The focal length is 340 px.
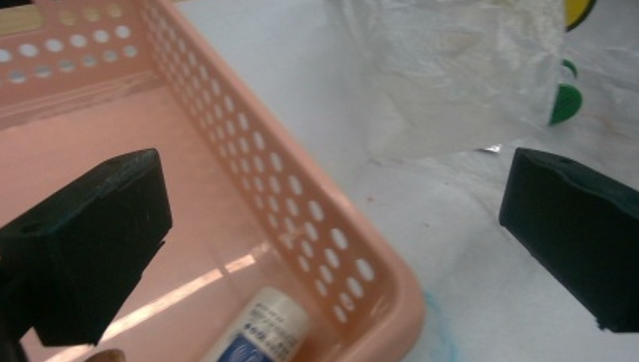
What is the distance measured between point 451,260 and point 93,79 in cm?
28.7

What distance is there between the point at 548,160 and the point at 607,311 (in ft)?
0.104

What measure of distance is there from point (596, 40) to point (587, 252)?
0.461 metres

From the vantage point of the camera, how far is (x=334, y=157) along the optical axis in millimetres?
241

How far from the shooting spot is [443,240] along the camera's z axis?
0.209 meters

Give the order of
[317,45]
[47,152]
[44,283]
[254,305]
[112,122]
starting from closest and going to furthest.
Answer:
[44,283]
[254,305]
[47,152]
[112,122]
[317,45]

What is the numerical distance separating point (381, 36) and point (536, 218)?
13.9 centimetres

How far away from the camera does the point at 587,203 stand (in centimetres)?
6.3

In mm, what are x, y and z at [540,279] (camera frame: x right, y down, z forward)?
(132, 59, 200)

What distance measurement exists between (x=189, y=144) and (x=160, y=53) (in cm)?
7.1

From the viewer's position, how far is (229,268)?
18.4 centimetres

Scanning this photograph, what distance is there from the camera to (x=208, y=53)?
0.552ft

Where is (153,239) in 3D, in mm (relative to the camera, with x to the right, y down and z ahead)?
(-36, 13, 73)

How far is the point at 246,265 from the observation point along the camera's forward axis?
186mm

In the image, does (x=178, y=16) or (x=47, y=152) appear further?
(x=47, y=152)

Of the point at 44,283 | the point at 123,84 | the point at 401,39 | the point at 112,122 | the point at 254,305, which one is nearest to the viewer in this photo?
the point at 44,283

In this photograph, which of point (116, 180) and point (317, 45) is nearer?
point (116, 180)

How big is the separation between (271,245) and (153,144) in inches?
4.50

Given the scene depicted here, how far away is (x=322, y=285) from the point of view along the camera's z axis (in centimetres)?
15.8

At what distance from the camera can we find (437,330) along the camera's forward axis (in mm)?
175

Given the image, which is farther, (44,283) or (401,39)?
(401,39)

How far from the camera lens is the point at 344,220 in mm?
119

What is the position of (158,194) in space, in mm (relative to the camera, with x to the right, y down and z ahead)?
(-36, 3, 75)
